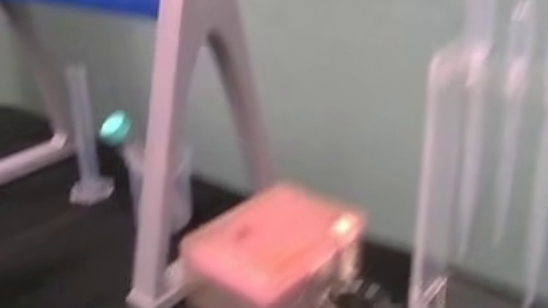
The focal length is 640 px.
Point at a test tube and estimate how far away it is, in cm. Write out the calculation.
Location: (94, 186)
Endpoints: (88, 93), (91, 204)
Apparent size = sqrt((91 - 88)**2 + (204 - 93)**2) = 111 px
True size ~ 11.1 cm
Depth = focal length * true size / apparent size = 640 * 11.1 / 111 = 64.0 cm
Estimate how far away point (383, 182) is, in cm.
82.2
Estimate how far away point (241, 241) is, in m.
0.45
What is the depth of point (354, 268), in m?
0.47
